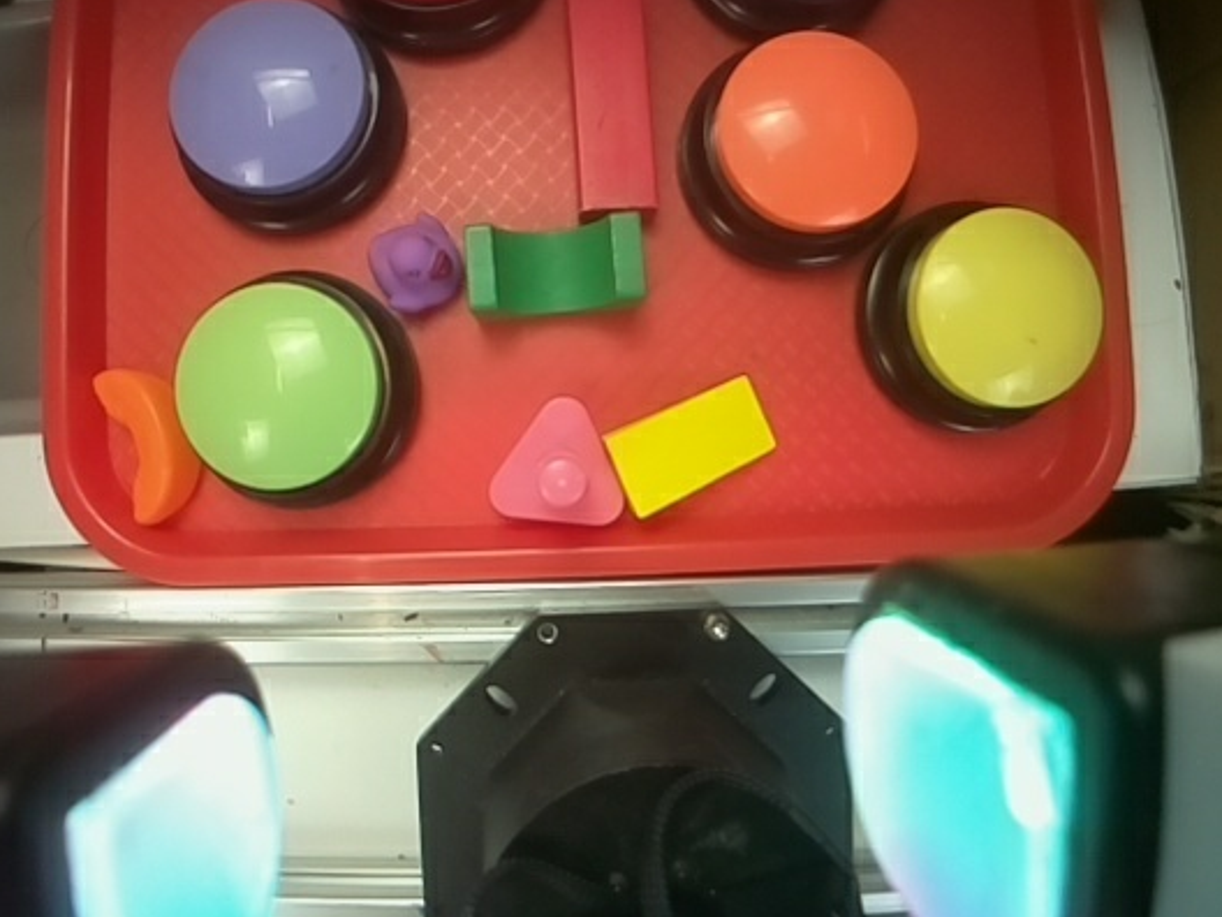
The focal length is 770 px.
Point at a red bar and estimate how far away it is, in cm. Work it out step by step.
Position in the image: (612, 59)
Edge pixels: (572, 96), (648, 91)
Span in the image = √((648 - 572)² + (96 - 91)²) = 76 px
True span ≈ 2.8 cm
Distance = focal length · true span / span in the image = 770 · 2.8 / 76 = 28.4 cm
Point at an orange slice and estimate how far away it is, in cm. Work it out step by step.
Position in the image: (142, 445)
Edge pixels: (129, 370), (175, 516)
Span in the image = √((175 - 129)² + (516 - 370)²) = 153 px
True span ≈ 5.6 cm
Distance = focal length · true span / span in the image = 770 · 5.6 / 153 = 28.2 cm
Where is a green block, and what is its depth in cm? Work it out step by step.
Position in the image: (551, 272)
Edge pixels: (465, 275), (645, 259)
Span in the image = √((645 - 465)² + (275 - 259)²) = 181 px
True span ≈ 6.2 cm
Distance = focal length · true span / span in the image = 770 · 6.2 / 181 = 26.4 cm
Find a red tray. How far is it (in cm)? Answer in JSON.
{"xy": [1065, 123], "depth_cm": 29.8}
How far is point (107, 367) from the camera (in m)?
0.286
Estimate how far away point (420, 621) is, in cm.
28.1
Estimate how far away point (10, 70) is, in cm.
29.7
